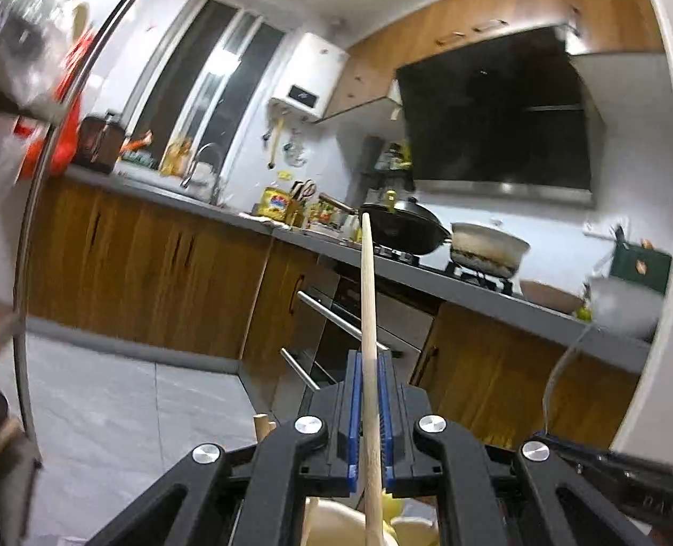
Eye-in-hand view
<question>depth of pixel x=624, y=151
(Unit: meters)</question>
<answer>Estimated at 0.725 meters.</answer>
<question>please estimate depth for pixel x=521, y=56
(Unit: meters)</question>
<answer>I'd say 0.790 meters.</answer>
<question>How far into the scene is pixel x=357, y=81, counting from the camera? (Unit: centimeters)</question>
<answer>166.3 centimeters or so.</answer>
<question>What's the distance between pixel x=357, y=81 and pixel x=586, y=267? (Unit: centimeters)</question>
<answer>Best guess: 154.0 centimeters.</answer>
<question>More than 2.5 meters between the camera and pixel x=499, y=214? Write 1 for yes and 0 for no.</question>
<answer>0</answer>
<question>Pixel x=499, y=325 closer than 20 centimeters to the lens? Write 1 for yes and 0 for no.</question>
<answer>0</answer>
